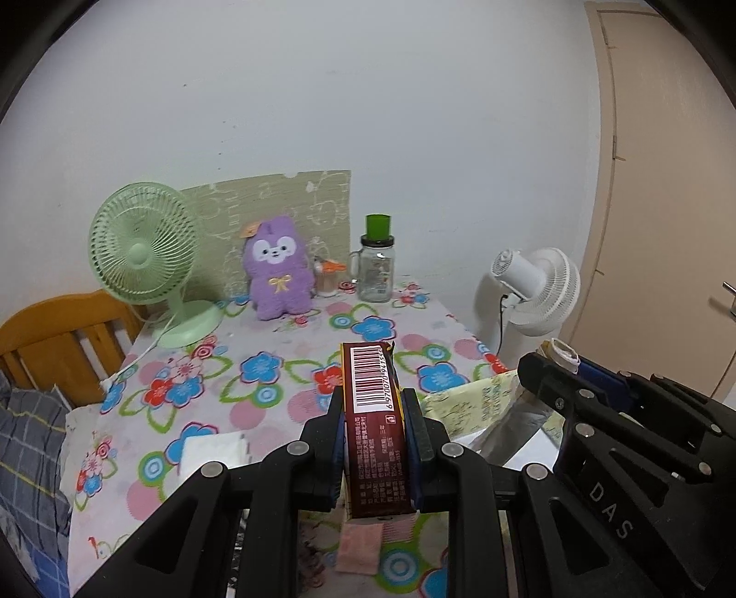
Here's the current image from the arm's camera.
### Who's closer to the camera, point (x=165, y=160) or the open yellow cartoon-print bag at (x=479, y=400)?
the open yellow cartoon-print bag at (x=479, y=400)

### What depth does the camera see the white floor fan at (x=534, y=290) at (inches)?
around 28.8 in

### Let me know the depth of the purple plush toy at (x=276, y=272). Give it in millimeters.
around 542 mm

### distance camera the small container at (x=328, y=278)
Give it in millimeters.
around 629 mm

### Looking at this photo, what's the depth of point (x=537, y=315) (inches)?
around 28.0 in

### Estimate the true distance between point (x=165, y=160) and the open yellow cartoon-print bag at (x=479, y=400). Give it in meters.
around 0.739 m

